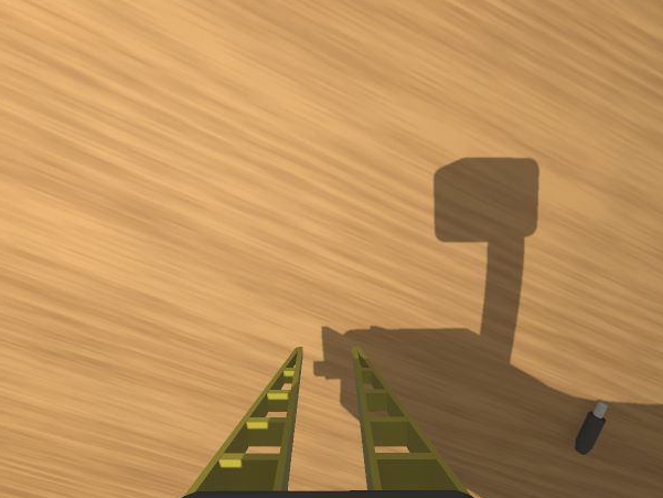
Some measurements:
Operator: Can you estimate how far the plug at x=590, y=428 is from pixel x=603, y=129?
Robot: 20.3 cm
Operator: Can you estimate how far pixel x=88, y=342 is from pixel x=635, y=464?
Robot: 40.8 cm
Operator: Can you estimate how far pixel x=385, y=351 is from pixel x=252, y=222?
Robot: 12.1 cm
